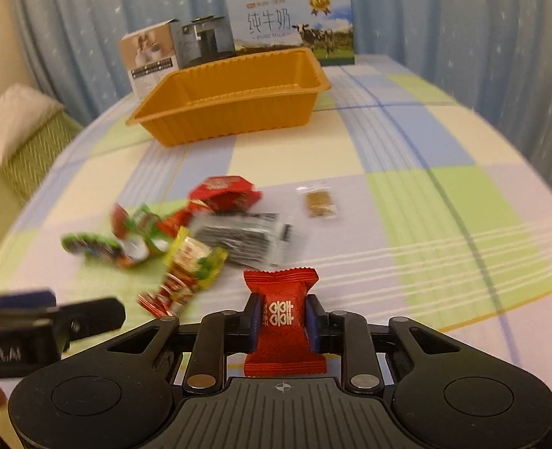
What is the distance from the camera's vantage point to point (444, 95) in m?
0.41

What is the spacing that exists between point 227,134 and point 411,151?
0.793 ft

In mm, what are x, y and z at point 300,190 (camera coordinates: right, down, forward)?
(24, -33, 270)

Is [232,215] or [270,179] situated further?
[270,179]

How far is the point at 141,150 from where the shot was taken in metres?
0.40

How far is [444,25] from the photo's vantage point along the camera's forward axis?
0.55 m

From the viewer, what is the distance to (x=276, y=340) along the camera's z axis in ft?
0.39

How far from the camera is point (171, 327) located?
0.08 m

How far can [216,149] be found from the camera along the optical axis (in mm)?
354

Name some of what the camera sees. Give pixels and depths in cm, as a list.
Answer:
- red candy [284,321]: 12.1 cm

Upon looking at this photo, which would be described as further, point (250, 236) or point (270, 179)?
point (270, 179)

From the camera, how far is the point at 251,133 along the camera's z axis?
368 millimetres

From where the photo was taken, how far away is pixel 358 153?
11.94 inches

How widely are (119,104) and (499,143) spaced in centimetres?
87.3

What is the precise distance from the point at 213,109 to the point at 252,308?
28.7 cm

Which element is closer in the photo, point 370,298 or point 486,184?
point 370,298

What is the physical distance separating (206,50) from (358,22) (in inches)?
17.60

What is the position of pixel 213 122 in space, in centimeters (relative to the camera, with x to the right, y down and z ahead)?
(-8.2, -13.5, 34.6)
